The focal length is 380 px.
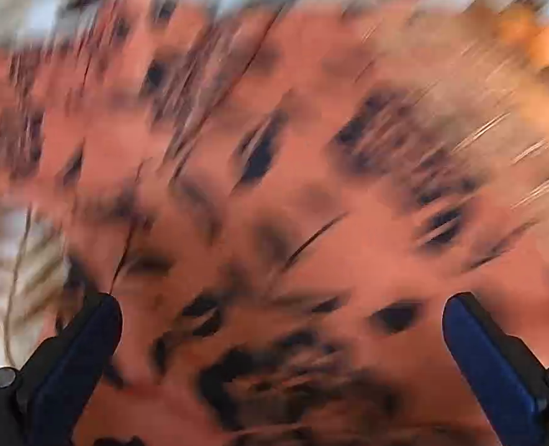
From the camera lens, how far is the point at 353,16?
226 millimetres

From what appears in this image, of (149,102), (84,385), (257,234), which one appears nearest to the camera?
(84,385)

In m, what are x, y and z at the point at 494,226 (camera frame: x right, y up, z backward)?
(0.097, -0.003, -0.148)

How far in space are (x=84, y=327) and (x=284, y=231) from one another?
9.1 cm

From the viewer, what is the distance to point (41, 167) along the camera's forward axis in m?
0.190

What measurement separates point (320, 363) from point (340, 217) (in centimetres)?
6.2

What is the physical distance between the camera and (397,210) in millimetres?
157

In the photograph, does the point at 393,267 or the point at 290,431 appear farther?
the point at 393,267

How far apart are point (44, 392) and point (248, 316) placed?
0.082 m

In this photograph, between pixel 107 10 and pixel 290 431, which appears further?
pixel 107 10

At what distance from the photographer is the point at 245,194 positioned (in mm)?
167

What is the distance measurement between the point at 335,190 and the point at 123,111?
0.392ft

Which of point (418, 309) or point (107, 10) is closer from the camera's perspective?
point (418, 309)

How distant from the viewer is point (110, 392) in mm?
116

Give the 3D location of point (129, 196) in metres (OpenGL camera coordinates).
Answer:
(-0.067, 0.011, -0.167)

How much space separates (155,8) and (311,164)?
0.145m

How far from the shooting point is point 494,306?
0.130 meters

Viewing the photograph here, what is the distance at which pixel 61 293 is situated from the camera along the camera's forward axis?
152 mm

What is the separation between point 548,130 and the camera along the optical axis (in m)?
0.168

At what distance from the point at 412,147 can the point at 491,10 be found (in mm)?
147

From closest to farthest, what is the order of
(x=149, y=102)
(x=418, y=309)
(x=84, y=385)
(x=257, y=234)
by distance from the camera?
(x=84, y=385)
(x=418, y=309)
(x=257, y=234)
(x=149, y=102)

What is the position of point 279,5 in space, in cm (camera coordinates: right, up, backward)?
(0.4, 16.2, -25.2)

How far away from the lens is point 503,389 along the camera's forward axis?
0.071 metres
